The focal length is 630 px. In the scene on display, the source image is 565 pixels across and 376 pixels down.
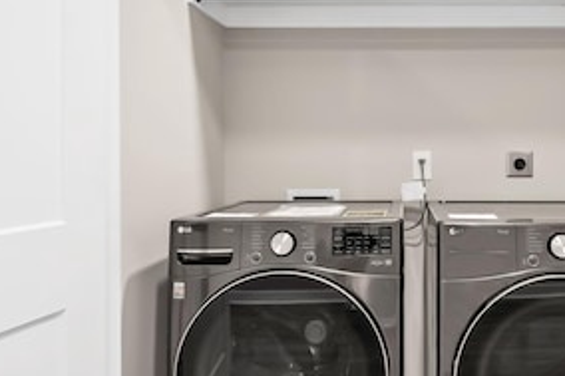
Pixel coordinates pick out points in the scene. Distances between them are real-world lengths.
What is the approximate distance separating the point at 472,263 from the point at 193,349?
777 mm

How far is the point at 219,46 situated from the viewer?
2563 mm

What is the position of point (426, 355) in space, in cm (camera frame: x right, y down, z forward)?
(55, 64, 233)

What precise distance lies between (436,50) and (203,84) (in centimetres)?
90

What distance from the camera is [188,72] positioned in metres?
2.20

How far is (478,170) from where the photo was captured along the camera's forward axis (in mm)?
2426

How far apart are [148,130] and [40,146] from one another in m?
0.65

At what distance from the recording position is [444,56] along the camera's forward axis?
2.44 metres

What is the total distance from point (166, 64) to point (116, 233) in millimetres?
648

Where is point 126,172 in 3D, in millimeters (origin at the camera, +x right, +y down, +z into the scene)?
(-386, -40, 1763)

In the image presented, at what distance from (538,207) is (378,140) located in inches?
27.6

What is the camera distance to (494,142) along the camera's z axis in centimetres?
241

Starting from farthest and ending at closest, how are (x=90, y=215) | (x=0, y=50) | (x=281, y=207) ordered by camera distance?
(x=281, y=207)
(x=90, y=215)
(x=0, y=50)

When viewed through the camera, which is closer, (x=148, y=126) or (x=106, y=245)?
(x=106, y=245)

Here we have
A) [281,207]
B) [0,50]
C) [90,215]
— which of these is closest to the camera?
[0,50]

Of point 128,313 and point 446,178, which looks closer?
point 128,313

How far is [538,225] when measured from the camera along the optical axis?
1575 millimetres

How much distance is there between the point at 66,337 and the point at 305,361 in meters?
0.63

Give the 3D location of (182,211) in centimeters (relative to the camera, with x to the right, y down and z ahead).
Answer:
(-30, 8, 214)

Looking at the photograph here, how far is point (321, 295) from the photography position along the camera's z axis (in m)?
1.71

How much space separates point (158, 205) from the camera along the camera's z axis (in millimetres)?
1970

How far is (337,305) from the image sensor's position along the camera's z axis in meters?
1.70
